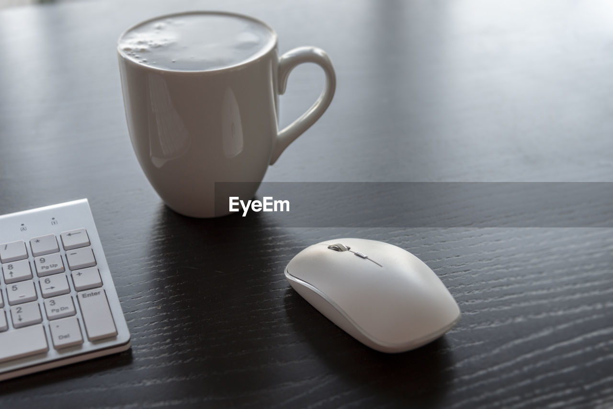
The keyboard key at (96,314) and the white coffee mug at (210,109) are thirteen centimetres apart.
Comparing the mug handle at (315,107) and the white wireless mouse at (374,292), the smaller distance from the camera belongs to the white wireless mouse.
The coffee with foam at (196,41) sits fifty-one centimetres from the camera.
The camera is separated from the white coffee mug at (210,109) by forty-nine centimetres.
